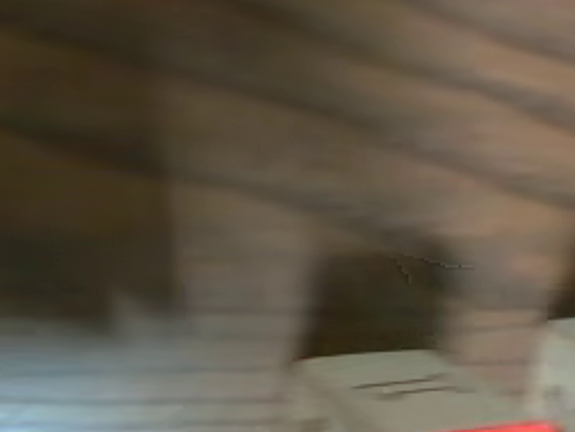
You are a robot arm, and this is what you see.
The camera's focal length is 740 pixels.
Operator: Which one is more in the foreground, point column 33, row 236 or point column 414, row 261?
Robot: point column 33, row 236
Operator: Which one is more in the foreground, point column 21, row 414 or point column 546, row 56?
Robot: point column 21, row 414
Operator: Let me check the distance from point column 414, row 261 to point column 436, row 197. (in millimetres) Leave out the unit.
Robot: 12
